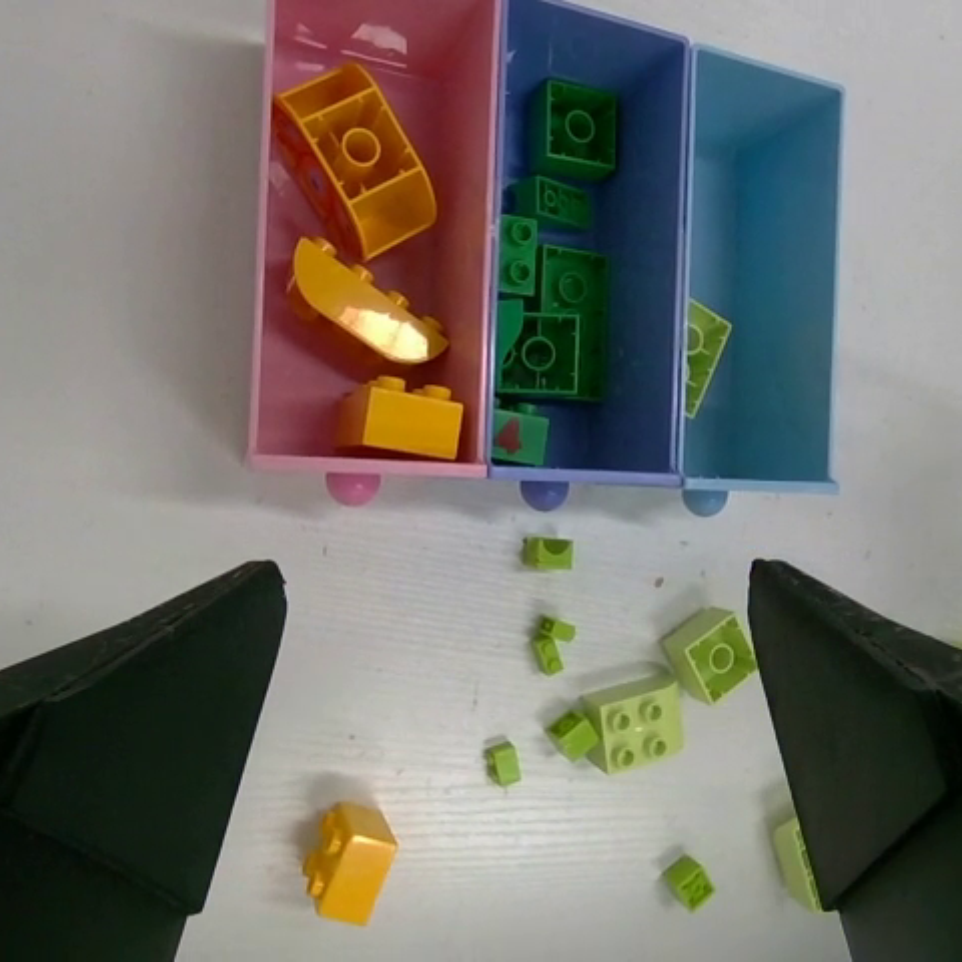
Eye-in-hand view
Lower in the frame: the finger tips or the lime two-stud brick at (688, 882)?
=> The lime two-stud brick at (688, 882).
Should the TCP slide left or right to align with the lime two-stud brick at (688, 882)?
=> Right.
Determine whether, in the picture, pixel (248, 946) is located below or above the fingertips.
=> Below.
